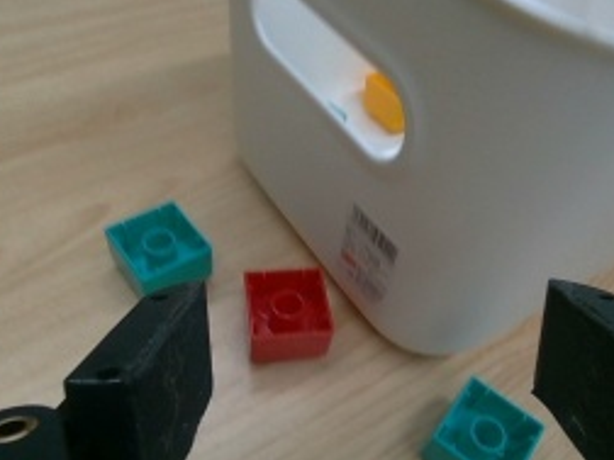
Operator: To drag the teal brick located at (x=159, y=244) away from the centre of the photo, which way should it be pulled, right or left?
(A) right
(B) left
Robot: B
Operator: After rotating the image 180 degrees, would the teal brick located at (x=159, y=244) be shown lower than the red brick located at (x=291, y=315)?
(A) yes
(B) no
Robot: A
Operator: With the photo rotated by two full turns, is the teal brick located at (x=159, y=244) to the right or left of the red brick located at (x=291, y=315)?
(A) right
(B) left
Robot: B
